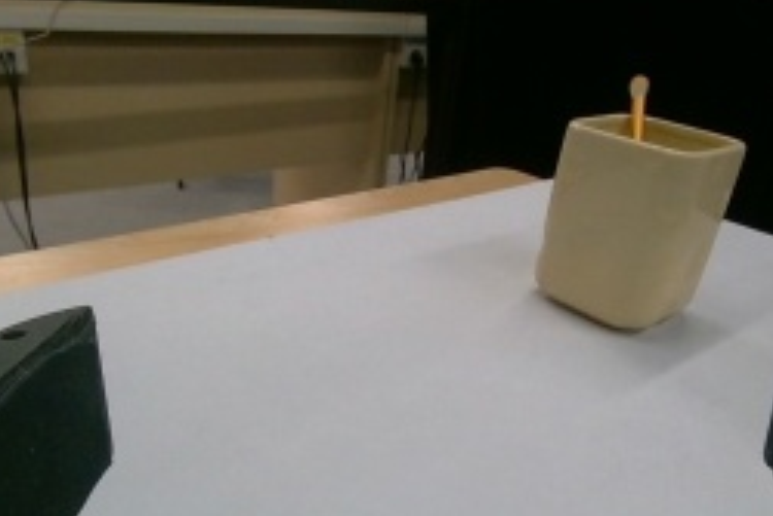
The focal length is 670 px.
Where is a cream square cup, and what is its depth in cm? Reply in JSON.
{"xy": [644, 193], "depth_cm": 36.3}
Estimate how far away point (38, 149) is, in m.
1.48
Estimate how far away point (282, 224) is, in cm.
57.2
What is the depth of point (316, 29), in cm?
170.2
